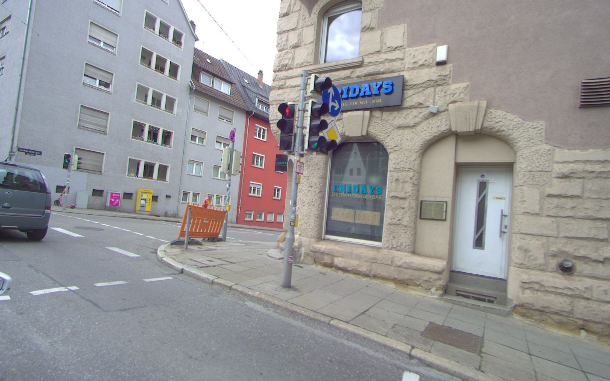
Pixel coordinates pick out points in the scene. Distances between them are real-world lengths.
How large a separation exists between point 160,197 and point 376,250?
22.8 m

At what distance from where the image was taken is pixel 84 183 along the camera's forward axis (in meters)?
20.6

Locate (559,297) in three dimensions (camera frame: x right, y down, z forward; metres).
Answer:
(3.90, 1.45, 4.82)

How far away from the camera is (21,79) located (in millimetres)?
18243

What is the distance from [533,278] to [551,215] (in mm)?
1020

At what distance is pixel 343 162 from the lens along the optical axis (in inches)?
287

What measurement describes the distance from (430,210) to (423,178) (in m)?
0.64

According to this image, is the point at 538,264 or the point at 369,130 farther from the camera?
the point at 369,130

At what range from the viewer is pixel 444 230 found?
236 inches

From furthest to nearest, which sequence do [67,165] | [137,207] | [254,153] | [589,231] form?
[254,153] → [137,207] → [67,165] → [589,231]

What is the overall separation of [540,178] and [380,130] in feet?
9.56

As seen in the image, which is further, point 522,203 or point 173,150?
point 173,150

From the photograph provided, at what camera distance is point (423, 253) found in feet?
20.1

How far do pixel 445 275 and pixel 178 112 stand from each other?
25502mm

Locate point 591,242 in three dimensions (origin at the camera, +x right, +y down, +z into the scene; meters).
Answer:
(4.31, 0.64, 4.74)

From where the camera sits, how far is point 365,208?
7.09 metres

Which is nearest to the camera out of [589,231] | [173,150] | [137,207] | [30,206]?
[589,231]

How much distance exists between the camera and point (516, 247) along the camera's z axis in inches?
207

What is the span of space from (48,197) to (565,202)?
31.2ft

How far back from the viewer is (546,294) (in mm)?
4910

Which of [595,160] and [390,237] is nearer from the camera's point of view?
[595,160]

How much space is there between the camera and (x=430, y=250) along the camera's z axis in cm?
609

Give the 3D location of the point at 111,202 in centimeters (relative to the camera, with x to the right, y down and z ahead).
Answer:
(-1349, 24, 2177)
